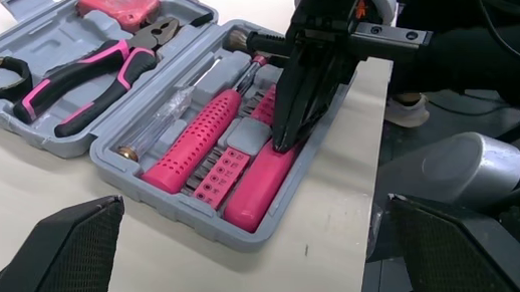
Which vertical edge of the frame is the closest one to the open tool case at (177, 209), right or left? left
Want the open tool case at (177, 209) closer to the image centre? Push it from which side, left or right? left
